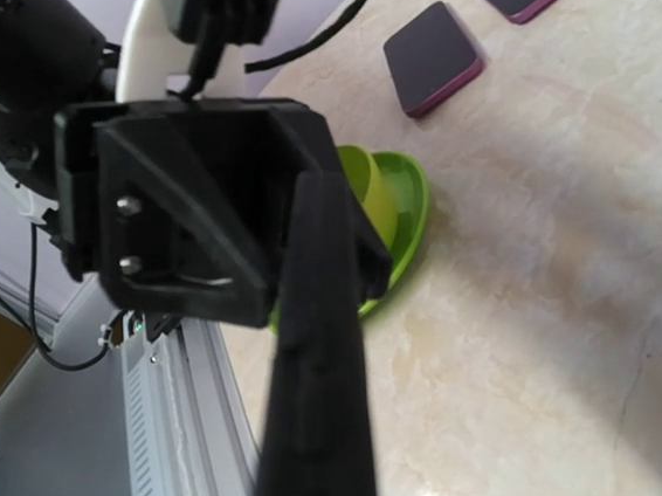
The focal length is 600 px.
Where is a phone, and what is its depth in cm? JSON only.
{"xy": [432, 56], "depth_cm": 46.5}
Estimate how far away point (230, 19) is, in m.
0.189
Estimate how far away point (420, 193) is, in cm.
36.6
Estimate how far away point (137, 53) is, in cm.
21.0
